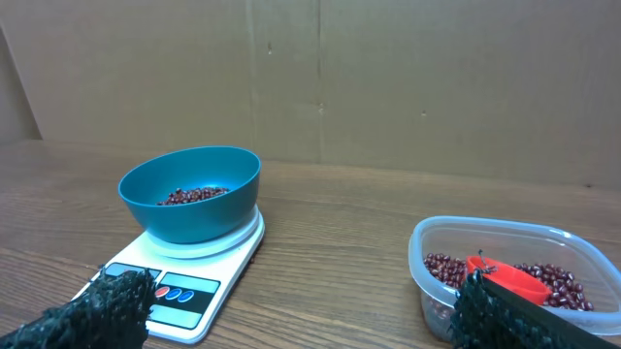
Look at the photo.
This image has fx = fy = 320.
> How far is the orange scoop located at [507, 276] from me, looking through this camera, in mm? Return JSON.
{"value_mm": 286}
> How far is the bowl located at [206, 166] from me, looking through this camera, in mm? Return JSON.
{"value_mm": 465}
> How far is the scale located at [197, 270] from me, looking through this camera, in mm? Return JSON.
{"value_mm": 342}
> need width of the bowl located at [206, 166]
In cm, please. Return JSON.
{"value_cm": 13.9}
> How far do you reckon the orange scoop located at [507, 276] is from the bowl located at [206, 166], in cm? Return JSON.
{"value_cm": 39.3}
